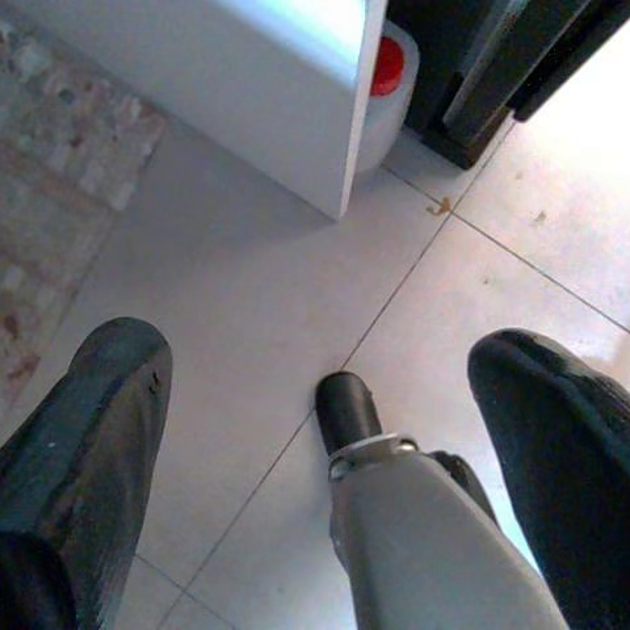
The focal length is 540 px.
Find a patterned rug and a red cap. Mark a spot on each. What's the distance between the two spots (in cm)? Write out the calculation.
Patterned rug: at (7, 154), depth ≈ 67.8 cm
Red cap: at (389, 55), depth ≈ 40.0 cm
Difference in the image plane ≈ 43.6 cm
Depth difference = 67.8 - 40.0 = 27.8 cm
Total distance = √(difference in the image plane² + depth difference²) = √(43.6² + 27.8²) = 51.7 cm
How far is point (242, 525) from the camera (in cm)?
64.7
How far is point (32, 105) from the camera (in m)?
0.674
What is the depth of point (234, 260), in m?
0.653
